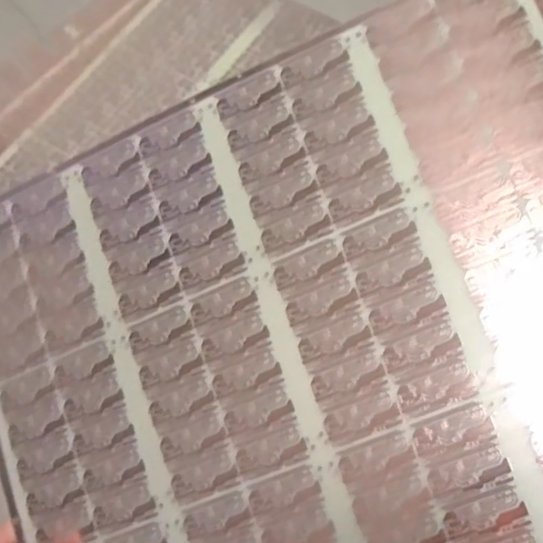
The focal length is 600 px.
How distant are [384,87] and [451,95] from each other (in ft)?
0.122

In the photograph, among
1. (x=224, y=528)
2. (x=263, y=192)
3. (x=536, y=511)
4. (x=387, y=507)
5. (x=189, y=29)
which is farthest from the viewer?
(x=189, y=29)

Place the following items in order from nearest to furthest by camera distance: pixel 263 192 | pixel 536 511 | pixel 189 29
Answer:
pixel 536 511 < pixel 263 192 < pixel 189 29

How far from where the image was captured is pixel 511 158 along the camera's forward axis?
31.4cm

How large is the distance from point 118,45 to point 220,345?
1.104 feet

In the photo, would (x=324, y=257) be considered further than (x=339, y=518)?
Yes

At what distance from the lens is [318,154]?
1.157ft

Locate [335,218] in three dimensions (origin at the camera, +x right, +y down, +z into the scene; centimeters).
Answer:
(3.7, -2.6, 33.8)

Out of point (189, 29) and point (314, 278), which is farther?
point (189, 29)

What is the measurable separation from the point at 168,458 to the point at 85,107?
0.319 metres

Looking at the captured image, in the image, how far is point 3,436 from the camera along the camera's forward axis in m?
0.377

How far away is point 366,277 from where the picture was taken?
1.055 ft

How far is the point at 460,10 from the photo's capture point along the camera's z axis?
1.149ft

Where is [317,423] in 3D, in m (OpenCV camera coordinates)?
(0.025, 0.082, 0.309)

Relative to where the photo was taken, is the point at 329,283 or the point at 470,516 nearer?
the point at 470,516

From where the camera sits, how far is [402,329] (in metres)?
0.307

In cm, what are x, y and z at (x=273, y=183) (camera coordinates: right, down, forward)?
(0.4, -4.6, 35.8)

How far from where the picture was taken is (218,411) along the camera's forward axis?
33.1 cm

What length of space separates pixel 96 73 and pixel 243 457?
371mm

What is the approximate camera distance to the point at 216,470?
0.323m

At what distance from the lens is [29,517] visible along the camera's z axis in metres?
0.358

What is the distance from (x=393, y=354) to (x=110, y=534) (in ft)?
0.624

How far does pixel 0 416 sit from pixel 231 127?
22.1 cm
